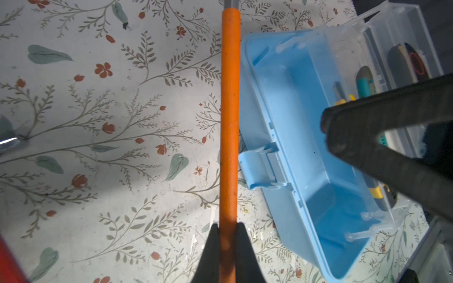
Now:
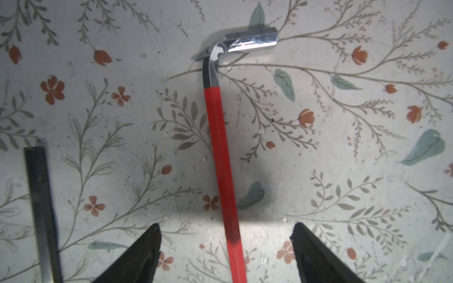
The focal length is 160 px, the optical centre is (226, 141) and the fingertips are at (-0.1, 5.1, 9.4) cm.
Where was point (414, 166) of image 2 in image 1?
[174, 178]
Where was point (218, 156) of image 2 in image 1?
out of view
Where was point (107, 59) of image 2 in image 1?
out of view
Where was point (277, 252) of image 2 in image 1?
out of view
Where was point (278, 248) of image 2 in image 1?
out of view
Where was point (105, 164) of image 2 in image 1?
out of view
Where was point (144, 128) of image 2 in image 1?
out of view
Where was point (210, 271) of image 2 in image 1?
out of view
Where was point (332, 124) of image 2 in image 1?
[103, 177]
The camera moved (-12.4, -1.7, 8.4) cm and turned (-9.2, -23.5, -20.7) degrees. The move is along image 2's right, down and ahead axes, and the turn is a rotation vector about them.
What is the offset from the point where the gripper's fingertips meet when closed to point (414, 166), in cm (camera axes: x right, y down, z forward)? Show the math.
Match in image 1: (174, 178)
Lens distortion: small
With the camera's turn undone = (174, 178) rotated by (9.2, 23.5, 20.7) degrees = (236, 143)
Shift in x = 236 − 414 = -178 px
Pixels from centre = 236 − 226 = 10 px
Depth = (focal length × move right − pixels from centre × move ahead) ÷ shift = (160 × (-12.4) − 10 × 8.4) ÷ (-178) = (-1984 − 84) ÷ (-178) = -2068 ÷ (-178) = 11.6 cm
Right of the camera = (x − centre x) × depth ÷ focal length = (414 − 226) × 11.6 ÷ 160 = 13.6 cm
Down from the camera = (y − centre y) × depth ÷ focal length = (166 − 141) × 11.6 ÷ 160 = 1.8 cm
Offset = (right, down, depth) − fingertips = (13.6, 1.8, 11.6) − (-0.1, 5.1, 9.4) = (13.7, -3.3, 2.2) cm
Between the fingers? no
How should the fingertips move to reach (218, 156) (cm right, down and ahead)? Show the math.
Match in image 1: out of view, so can't triangulate
Estimated depth ≈ 10.6 cm
Right of the camera = (x − centre x) × depth ÷ focal length = (218 − 226) × 10.6 ÷ 160 = -0.5 cm
Down from the camera = (y − centre y) × depth ÷ focal length = (156 − 141) × 10.6 ÷ 160 = 1.0 cm
Offset = (right, down, depth) − fingertips = (-0.5, 1.0, 10.6) − (-0.1, 5.1, 9.4) = (-0.4, -4.1, 1.2) cm
Between the fingers? no
